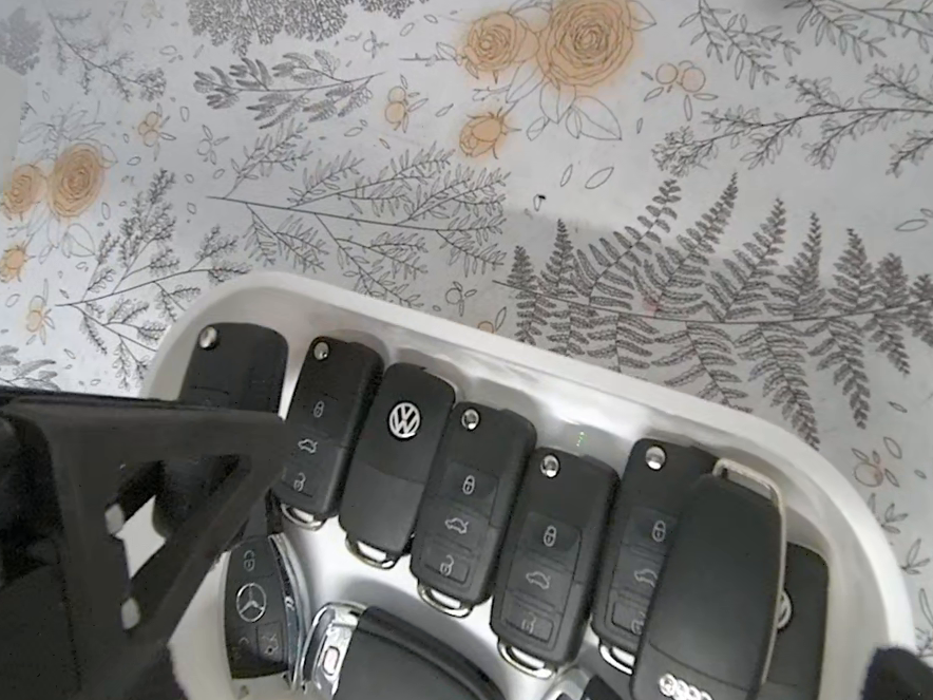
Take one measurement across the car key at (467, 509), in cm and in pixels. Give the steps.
Actual span: about 3.2 cm
Opposite edges: (422, 496), (507, 521)
Span in the image = sqrt((507 - 422)^2 + (521 - 496)^2) = 89 px
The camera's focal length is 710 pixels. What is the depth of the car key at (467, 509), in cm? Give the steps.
Distance = focal length * actual span / span in the image = 710 * 3.2 / 89 = 25.5 cm
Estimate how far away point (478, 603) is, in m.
0.25
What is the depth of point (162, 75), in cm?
37.6
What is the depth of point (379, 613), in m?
0.27
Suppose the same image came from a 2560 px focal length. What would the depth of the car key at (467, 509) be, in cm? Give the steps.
Distance = focal length * actual span / span in the image = 2560 * 3.2 / 89 = 92.0 cm
